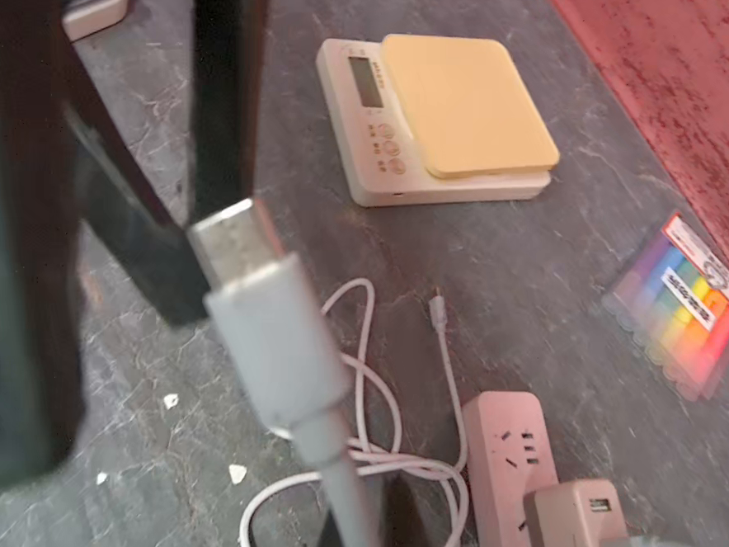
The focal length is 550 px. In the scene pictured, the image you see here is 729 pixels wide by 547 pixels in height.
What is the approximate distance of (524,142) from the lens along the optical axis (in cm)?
43.1

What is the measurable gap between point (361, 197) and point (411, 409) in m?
0.134

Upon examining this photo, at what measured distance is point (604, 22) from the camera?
23.50 inches

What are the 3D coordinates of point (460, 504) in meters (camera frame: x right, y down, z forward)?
(0.054, 0.120, 0.331)

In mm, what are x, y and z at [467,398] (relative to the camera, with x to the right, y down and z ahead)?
(65, 71, 362)

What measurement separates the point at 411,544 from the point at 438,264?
1.039 feet

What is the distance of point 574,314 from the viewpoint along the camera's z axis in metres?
0.424

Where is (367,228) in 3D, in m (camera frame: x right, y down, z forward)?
(0.002, -0.031, 0.385)

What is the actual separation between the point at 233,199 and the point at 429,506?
0.909ft

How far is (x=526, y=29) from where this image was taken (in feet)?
1.858

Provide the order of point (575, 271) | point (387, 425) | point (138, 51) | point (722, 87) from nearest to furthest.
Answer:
point (387, 425)
point (138, 51)
point (575, 271)
point (722, 87)

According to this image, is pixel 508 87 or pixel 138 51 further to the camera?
pixel 508 87

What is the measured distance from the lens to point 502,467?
320 mm

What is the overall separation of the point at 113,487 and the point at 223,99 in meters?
0.241

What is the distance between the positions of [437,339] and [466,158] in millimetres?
125

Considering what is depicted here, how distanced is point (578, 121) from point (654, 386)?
0.783ft

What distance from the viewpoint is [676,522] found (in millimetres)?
382

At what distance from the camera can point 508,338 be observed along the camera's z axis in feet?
1.288

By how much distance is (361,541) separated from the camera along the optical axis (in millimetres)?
73

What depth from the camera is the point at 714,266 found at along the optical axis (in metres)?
0.479

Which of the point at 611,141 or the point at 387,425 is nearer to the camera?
the point at 387,425

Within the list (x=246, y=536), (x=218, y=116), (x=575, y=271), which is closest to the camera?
(x=218, y=116)

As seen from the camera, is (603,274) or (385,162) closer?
(385,162)
